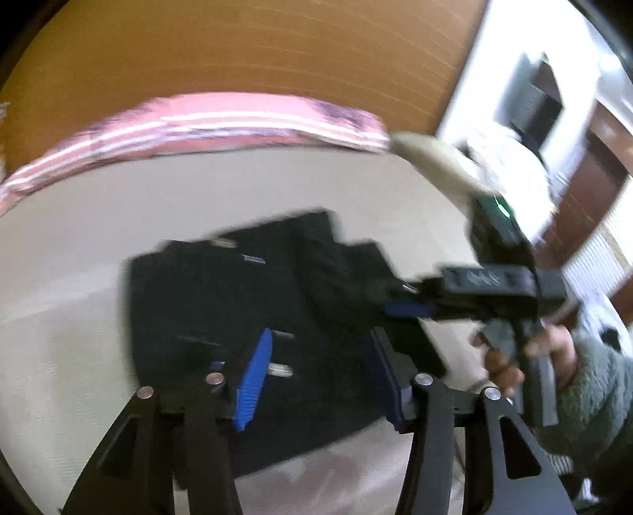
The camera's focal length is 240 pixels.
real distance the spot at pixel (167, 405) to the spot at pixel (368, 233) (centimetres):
34.1
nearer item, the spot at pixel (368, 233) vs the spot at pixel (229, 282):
spot at pixel (229, 282)
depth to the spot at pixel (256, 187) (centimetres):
35.5
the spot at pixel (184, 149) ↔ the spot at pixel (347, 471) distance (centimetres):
52.3
